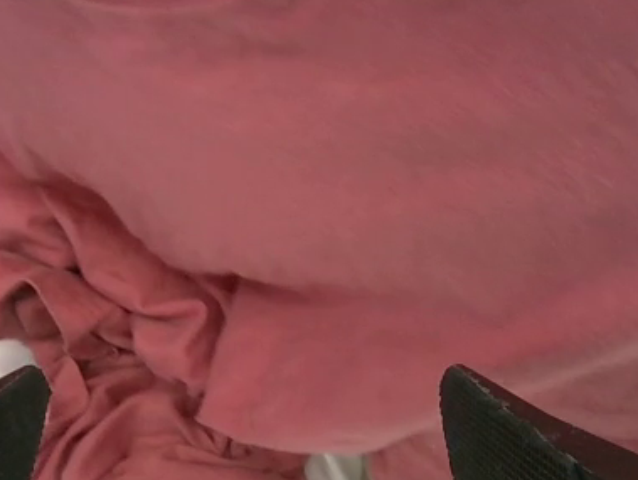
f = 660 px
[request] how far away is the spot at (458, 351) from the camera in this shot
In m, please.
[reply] 0.171 meters
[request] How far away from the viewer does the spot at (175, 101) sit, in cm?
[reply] 18.0 centimeters
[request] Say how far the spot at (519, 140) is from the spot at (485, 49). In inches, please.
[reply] 0.7 inches
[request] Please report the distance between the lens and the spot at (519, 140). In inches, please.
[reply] 4.7 inches
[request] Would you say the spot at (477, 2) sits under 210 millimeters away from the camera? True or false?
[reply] true
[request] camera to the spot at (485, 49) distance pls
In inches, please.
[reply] 4.4 inches
